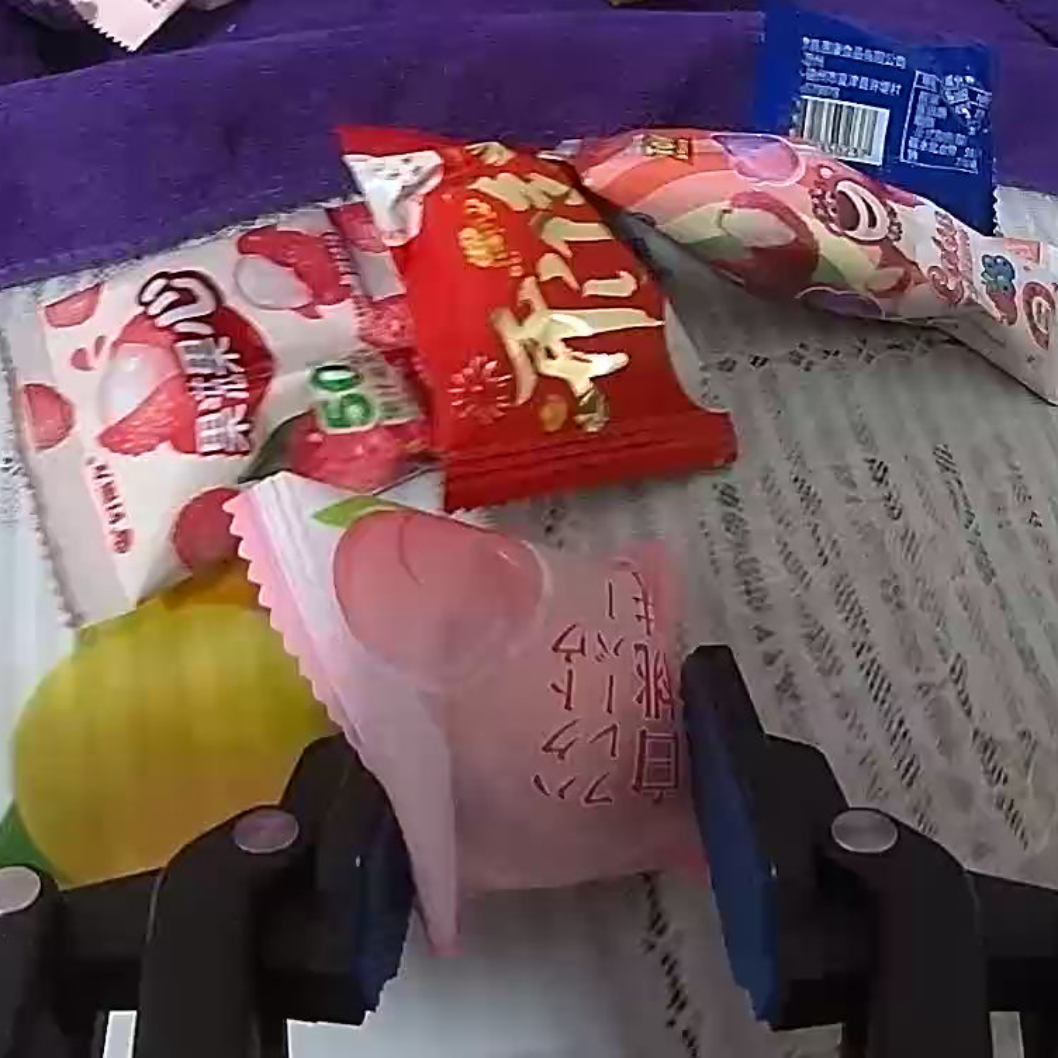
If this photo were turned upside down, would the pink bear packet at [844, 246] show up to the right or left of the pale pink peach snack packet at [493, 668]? Left
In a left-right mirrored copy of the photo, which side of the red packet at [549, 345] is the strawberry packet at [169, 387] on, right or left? Right
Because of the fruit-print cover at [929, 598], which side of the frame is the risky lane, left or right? Right
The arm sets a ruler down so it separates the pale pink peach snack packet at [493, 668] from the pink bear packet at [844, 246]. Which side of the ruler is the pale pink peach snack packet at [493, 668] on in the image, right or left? Left
